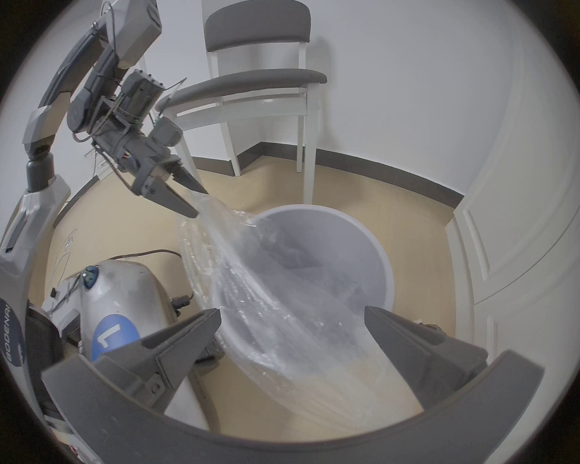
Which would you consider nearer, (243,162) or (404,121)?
(404,121)

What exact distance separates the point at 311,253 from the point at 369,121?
2.175 ft

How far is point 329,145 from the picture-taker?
28.94 inches

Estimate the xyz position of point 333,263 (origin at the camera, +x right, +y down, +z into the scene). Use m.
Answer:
(0.089, 0.063, 0.306)

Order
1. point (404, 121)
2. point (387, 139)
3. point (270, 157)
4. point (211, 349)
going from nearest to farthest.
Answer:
point (211, 349), point (404, 121), point (387, 139), point (270, 157)

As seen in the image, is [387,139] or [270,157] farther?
[270,157]

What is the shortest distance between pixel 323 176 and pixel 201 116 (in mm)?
616

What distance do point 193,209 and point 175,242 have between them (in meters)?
0.468

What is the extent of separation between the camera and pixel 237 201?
2.129 ft

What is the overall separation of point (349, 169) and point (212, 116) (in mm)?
709

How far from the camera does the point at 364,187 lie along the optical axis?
27.48 inches

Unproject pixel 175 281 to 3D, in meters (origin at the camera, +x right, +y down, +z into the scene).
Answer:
(-0.365, 0.157, 0.418)

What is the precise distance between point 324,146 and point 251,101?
59.3 cm

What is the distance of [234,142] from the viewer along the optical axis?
0.692 metres

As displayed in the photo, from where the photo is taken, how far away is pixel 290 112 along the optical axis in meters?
0.281

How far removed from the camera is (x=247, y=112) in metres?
0.272

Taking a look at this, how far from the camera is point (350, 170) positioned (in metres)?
0.774

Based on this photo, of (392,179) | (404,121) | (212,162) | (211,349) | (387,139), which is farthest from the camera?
(212,162)

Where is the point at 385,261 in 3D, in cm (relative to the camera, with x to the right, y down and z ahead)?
(12.5, 3.8, 18.2)

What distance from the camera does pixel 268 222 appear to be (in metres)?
0.254

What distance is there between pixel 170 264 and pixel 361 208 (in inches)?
29.63

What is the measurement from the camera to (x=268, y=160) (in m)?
0.902

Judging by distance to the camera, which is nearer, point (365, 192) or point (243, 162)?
point (365, 192)
